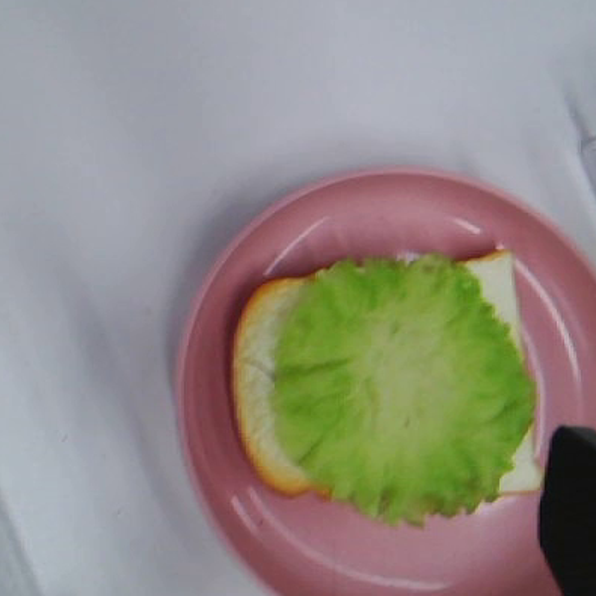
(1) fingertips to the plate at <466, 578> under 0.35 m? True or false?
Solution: True
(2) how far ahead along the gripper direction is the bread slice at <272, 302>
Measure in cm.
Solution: 19.1
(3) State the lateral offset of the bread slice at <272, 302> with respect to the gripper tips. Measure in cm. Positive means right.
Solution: 1.3
